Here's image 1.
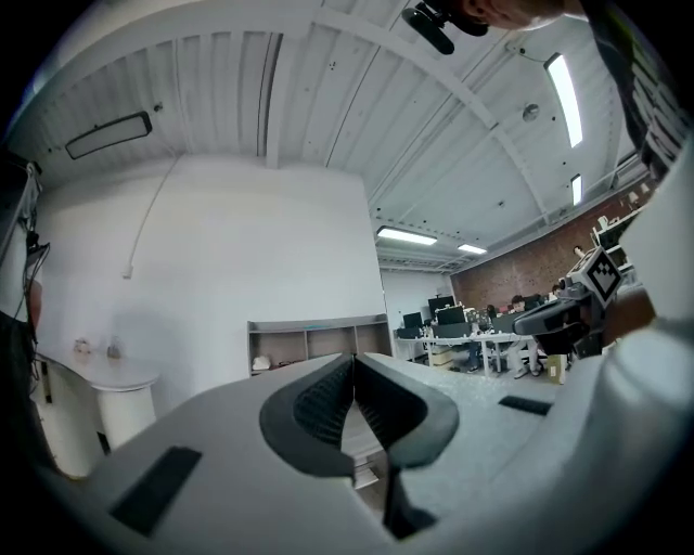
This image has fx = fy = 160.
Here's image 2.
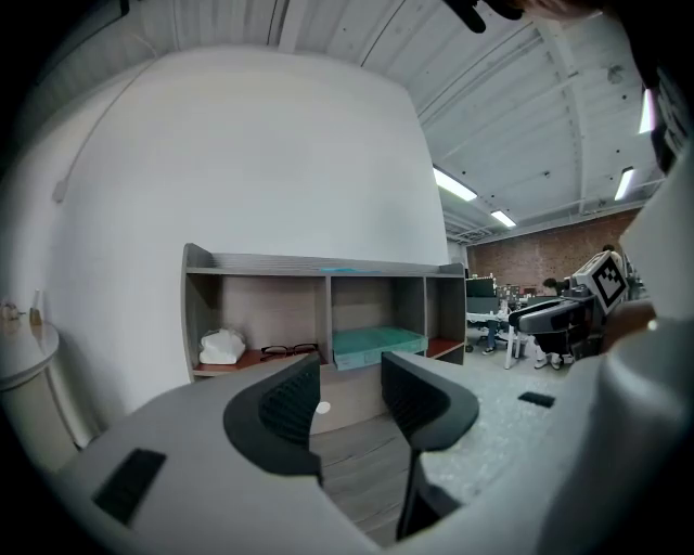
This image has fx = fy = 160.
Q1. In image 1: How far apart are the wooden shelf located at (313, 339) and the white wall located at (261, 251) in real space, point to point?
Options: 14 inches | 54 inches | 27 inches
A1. 27 inches

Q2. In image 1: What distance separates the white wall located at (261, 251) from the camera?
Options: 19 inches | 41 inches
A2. 41 inches

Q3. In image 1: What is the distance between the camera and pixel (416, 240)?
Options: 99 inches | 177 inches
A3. 99 inches

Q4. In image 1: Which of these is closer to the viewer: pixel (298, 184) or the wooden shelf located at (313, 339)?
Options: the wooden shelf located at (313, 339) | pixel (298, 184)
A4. the wooden shelf located at (313, 339)

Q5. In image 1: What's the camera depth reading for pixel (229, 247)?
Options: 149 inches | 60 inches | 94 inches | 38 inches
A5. 38 inches

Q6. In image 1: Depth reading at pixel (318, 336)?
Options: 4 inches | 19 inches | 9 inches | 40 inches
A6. 40 inches

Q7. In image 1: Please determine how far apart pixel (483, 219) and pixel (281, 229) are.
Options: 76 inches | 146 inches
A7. 146 inches

